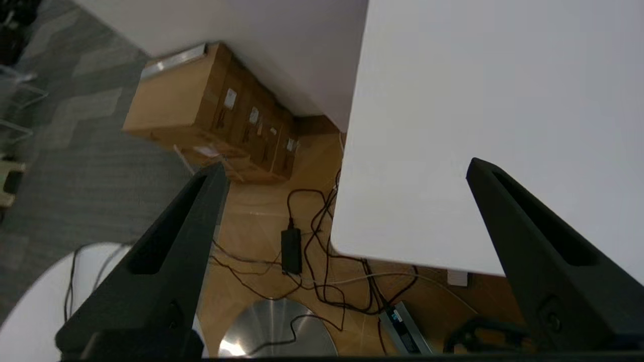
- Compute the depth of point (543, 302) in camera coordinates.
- 0.3 feet
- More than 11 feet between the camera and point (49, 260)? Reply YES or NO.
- NO
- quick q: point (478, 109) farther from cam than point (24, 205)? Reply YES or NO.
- NO
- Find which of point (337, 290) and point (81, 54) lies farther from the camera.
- point (81, 54)
